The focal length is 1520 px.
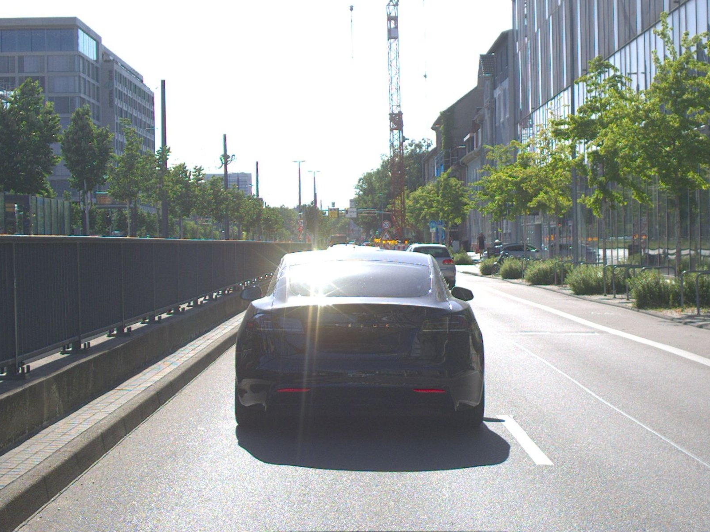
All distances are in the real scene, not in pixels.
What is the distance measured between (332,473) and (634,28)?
53.7 metres

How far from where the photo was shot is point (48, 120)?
144 ft

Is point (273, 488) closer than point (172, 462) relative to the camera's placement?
Yes

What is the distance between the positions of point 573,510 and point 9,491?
3.05 meters

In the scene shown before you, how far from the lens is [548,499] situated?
8807 mm

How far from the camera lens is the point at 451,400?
1086cm

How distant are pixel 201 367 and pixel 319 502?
770cm

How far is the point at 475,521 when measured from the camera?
8100mm

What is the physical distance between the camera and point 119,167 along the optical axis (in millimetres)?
53995

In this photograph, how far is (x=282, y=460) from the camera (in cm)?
1028

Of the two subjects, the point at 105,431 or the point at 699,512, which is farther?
the point at 105,431

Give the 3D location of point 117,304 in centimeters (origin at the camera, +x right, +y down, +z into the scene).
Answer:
(-229, 37, 1472)

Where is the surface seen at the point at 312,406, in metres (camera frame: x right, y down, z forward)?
(-0.31, 1.00, 10.87)

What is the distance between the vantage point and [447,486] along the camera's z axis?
30.5ft

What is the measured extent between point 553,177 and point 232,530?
4682 centimetres

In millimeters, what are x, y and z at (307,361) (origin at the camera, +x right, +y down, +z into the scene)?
(-337, 673, 10858)

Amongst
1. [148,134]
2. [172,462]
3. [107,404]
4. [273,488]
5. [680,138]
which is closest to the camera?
[273,488]

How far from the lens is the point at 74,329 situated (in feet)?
41.6

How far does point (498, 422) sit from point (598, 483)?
119 inches

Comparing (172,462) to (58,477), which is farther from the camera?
(172,462)

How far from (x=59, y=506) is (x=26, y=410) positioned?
163 cm

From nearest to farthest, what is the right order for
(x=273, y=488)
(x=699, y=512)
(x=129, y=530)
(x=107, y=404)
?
(x=129, y=530)
(x=699, y=512)
(x=273, y=488)
(x=107, y=404)

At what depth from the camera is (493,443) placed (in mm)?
11266
